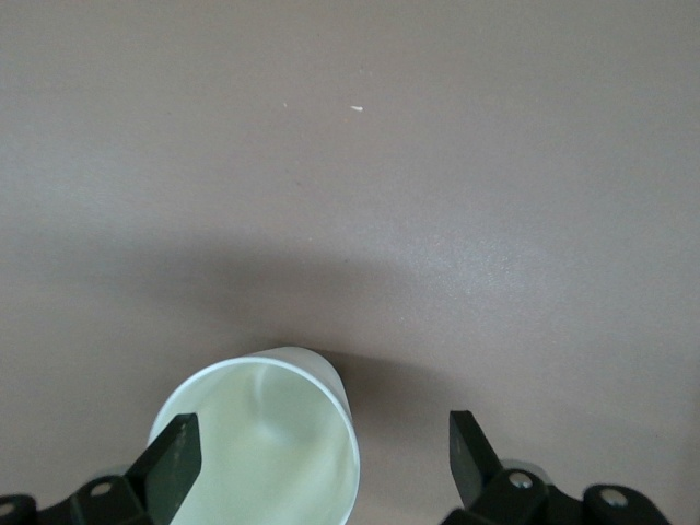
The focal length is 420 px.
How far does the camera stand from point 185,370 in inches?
8.96

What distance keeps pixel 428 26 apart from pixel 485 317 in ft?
0.520

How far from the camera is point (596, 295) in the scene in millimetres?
219

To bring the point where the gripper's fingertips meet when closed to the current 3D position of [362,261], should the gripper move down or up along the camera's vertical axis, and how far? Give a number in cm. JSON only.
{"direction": "up", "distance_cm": 6.1}

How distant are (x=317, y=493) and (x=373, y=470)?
0.043 m

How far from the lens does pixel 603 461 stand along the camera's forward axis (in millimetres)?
217

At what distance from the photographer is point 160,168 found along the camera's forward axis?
231 millimetres

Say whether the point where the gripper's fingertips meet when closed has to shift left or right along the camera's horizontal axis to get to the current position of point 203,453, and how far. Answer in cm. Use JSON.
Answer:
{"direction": "left", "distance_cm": 5.4}

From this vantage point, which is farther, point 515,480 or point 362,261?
point 362,261

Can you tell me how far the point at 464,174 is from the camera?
224mm

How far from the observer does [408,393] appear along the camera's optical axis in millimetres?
222

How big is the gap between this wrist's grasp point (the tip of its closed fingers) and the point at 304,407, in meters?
0.064

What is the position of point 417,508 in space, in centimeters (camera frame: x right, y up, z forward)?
(3.4, -12.8, 22.0)

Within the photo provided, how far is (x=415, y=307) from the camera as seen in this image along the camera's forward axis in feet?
0.732

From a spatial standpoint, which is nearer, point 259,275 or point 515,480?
point 515,480

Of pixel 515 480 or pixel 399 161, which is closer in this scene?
pixel 515 480

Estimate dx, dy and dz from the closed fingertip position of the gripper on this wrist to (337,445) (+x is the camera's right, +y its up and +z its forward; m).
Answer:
(0.003, -0.034, 0.053)

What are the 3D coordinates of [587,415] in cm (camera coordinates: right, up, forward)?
(12.2, -7.8, 21.8)

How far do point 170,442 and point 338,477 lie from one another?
0.091 meters

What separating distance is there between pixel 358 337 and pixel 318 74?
14.3 cm

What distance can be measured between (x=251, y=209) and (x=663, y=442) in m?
0.247

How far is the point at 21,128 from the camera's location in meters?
0.234

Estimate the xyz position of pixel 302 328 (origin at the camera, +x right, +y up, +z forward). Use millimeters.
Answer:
(-27, -34, 225)

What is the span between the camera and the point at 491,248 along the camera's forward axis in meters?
0.222

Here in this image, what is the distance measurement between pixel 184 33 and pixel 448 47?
145 millimetres
